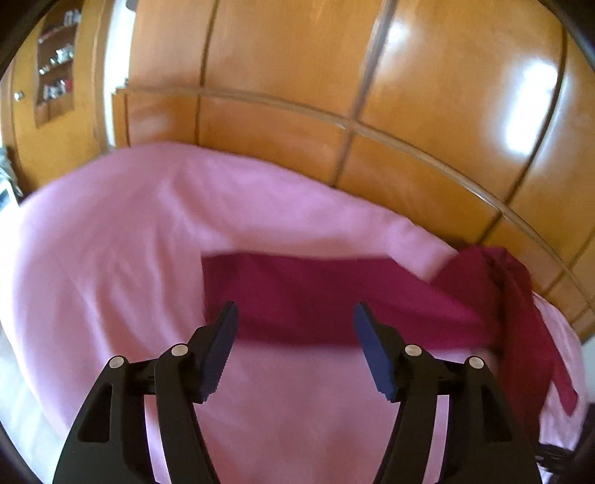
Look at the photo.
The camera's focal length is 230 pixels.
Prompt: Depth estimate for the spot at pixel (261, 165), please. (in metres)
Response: ~0.455 metres

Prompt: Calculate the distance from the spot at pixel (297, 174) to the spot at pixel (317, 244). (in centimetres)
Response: ~19.6 centimetres

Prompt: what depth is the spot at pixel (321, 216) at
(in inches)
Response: ~15.0 inches

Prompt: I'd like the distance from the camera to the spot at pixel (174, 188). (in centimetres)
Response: ~35.1 centimetres

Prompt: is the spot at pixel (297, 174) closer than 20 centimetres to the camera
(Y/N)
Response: N

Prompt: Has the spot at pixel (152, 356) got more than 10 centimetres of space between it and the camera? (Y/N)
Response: Y

